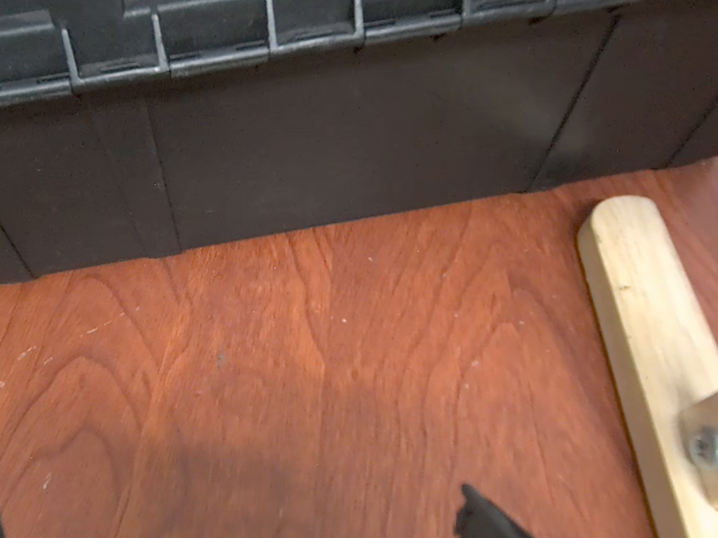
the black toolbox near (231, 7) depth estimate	12.4 cm
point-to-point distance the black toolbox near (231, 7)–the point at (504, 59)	9.7 cm
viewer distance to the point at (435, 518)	17.0 cm
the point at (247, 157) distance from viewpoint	17.3 cm
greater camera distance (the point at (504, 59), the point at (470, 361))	the point at (470, 361)
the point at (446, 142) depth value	20.4 cm
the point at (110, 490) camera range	15.5 cm
